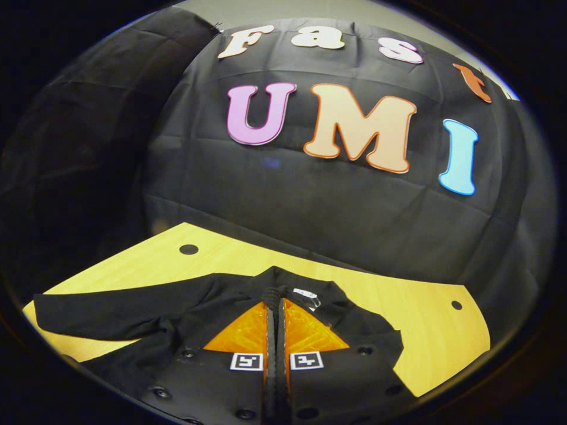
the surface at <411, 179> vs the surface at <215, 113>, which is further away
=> surface at <215, 113>
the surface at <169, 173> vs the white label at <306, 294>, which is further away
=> surface at <169, 173>
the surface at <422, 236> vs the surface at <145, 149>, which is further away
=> surface at <145, 149>
